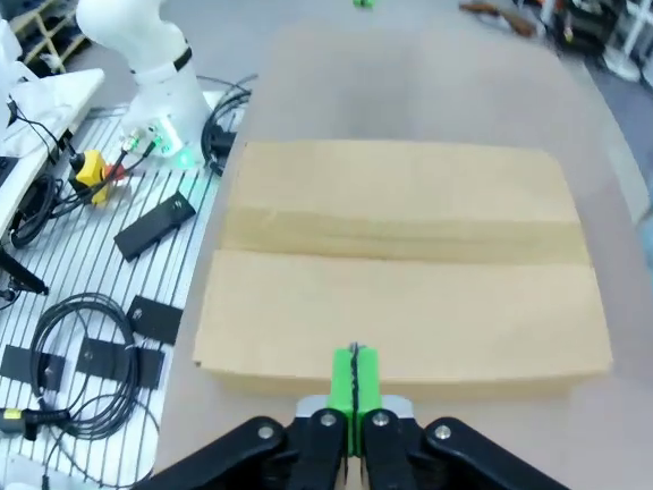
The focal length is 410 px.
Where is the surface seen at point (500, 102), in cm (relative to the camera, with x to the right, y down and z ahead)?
(29.0, -24.1, 60.7)

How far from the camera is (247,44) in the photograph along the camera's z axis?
2300 millimetres

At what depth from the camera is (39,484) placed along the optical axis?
1.387ft

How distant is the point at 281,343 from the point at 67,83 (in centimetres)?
101.2

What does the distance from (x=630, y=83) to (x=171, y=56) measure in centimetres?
302.7

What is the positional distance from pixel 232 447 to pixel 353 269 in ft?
0.825

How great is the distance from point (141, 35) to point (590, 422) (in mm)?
790

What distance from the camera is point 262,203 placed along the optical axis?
14.85 inches

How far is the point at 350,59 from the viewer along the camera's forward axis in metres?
0.680

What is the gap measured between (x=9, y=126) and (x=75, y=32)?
99.79 inches

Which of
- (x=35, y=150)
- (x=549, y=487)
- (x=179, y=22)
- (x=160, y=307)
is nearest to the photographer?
(x=549, y=487)

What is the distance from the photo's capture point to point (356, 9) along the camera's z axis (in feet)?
8.260

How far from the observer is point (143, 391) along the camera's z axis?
52.2cm

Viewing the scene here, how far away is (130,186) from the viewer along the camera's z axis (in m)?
0.736

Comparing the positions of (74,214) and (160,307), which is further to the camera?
(74,214)

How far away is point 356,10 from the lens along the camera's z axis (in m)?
2.507

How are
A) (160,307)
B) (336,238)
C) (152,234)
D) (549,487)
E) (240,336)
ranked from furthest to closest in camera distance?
(152,234) → (160,307) → (336,238) → (240,336) → (549,487)

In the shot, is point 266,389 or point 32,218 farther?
point 32,218

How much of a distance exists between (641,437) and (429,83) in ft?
2.004

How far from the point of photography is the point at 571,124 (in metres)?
0.580

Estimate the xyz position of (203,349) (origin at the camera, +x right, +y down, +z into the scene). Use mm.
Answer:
(-97, 82, 302)

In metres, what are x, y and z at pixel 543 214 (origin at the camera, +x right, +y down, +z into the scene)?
(0.213, -0.031, 0.359)
